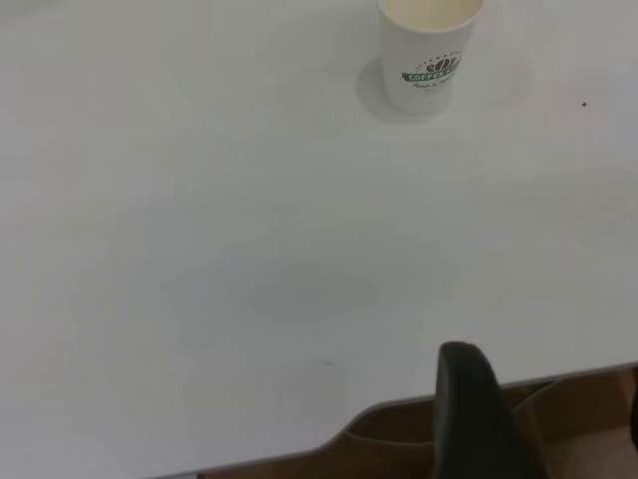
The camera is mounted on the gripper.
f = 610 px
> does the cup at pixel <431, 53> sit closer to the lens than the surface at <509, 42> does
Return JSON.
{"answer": true}
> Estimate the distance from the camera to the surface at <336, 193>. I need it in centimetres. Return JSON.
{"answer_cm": 54.5}
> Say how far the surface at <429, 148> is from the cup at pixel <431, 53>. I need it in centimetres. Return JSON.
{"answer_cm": 9.7}
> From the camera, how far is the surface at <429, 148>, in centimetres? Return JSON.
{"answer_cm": 56.4}
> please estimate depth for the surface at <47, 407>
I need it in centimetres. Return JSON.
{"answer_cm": 46.8}
